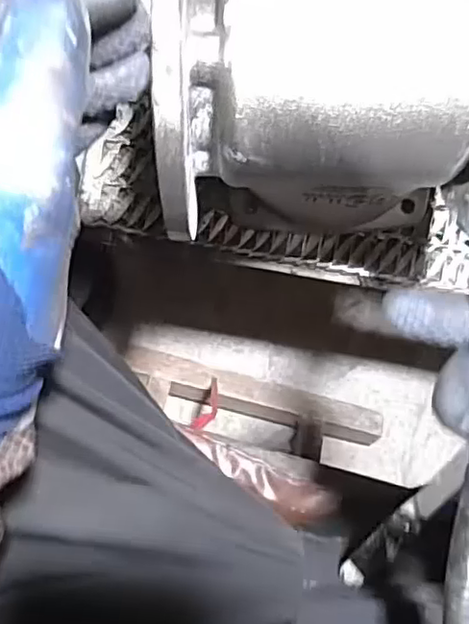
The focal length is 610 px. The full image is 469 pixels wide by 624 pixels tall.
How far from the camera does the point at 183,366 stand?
2.157 feet

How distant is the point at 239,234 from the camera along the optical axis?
45.7cm

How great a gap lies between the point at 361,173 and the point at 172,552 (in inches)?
8.59

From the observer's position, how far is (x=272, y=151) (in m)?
0.310

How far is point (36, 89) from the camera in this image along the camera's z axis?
0.182 m

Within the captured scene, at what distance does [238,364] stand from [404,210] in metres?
0.289

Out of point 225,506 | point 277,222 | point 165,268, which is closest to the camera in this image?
point 225,506

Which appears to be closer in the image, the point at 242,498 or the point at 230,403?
the point at 242,498

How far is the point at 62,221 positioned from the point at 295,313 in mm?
499

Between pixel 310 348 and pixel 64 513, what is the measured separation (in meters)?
0.428

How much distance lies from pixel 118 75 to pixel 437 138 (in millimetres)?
161

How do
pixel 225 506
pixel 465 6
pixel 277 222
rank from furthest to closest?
pixel 277 222 → pixel 225 506 → pixel 465 6

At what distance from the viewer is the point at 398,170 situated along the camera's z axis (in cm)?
32.6

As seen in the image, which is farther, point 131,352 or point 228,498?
point 131,352

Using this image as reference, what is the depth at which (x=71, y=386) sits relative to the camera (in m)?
0.289

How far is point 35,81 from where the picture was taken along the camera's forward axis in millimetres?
182

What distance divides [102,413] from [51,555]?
69 millimetres

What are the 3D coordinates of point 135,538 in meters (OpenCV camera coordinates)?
(-0.048, 0.110, 0.306)

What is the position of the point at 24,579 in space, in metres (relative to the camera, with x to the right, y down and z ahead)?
(-0.097, 0.124, 0.293)

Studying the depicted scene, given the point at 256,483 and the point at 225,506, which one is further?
the point at 256,483

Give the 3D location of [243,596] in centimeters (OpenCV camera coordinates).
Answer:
(0.5, 13.8, 30.4)

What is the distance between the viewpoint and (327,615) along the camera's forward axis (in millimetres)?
305

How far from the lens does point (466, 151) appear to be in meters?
0.312
